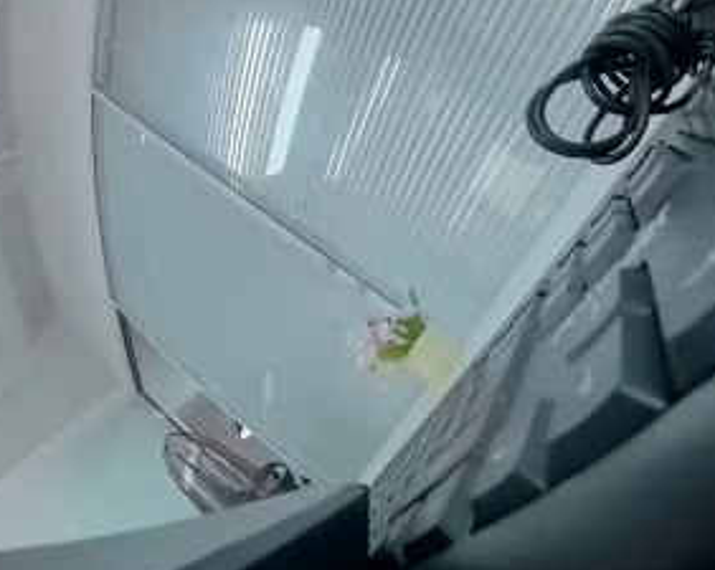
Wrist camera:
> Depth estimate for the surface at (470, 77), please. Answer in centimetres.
60.6
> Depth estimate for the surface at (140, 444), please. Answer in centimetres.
228.2
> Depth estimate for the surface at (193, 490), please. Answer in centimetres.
131.8
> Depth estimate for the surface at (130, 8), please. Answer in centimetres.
103.8
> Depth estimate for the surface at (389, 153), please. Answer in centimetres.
76.0
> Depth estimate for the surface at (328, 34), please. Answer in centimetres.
72.1
